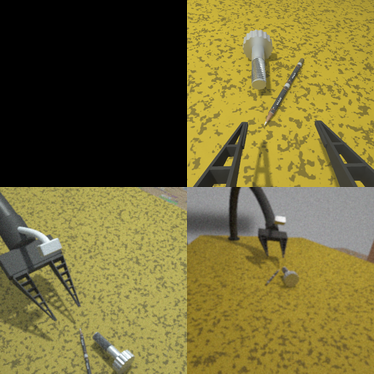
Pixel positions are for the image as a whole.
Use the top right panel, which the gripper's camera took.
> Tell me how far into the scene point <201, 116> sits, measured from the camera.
approximately 18.3 cm
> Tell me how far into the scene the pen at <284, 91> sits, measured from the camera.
approximately 21.8 cm
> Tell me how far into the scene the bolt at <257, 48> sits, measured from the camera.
approximately 23.1 cm
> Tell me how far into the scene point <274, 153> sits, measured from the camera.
approximately 16.9 cm
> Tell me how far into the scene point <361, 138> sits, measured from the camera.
approximately 19.5 cm
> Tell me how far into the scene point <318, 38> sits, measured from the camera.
approximately 33.6 cm
